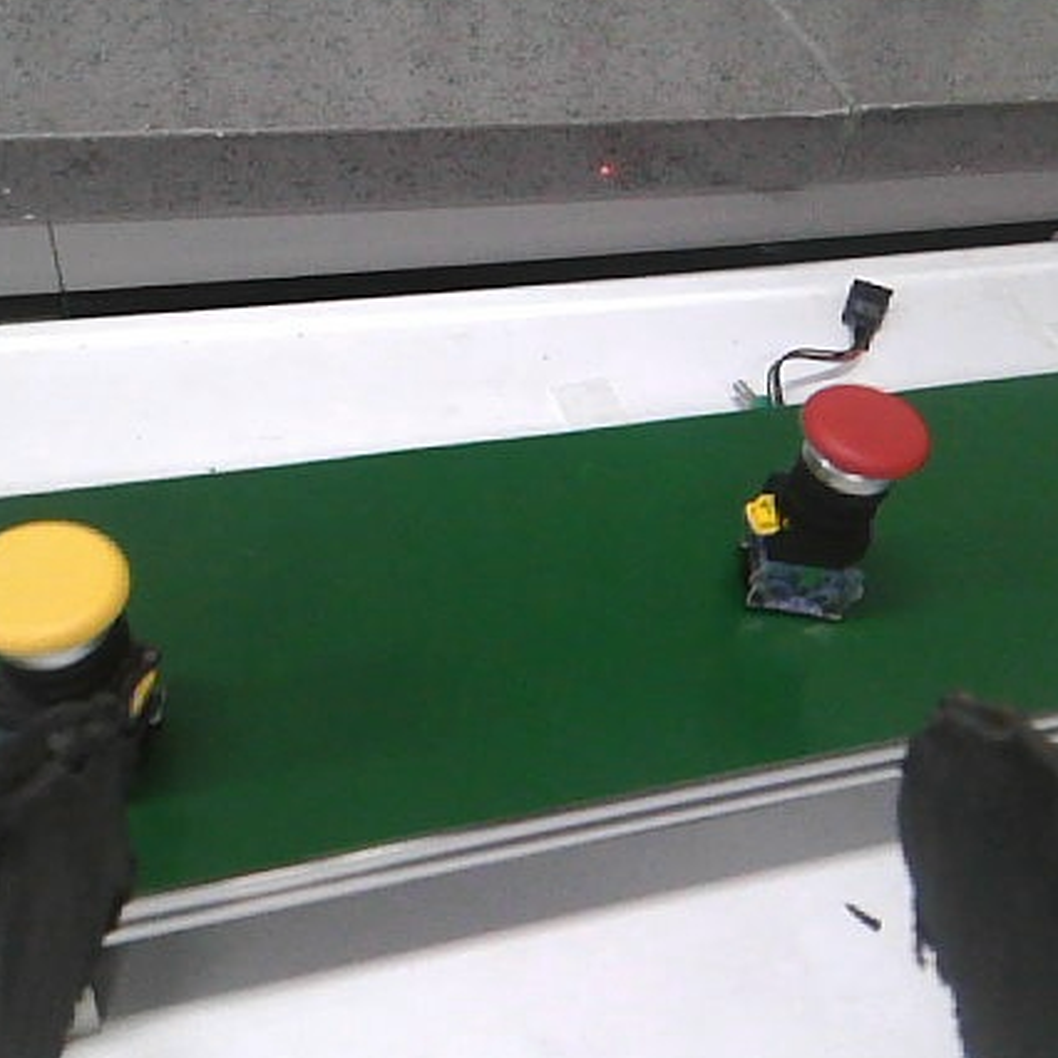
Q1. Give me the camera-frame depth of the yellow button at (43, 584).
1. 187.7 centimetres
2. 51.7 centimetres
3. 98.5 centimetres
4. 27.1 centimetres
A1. 4.

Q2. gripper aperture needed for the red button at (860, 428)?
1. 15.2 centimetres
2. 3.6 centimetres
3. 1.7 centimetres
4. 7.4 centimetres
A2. 2.

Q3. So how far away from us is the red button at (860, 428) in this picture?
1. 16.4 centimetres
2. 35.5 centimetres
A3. 2.

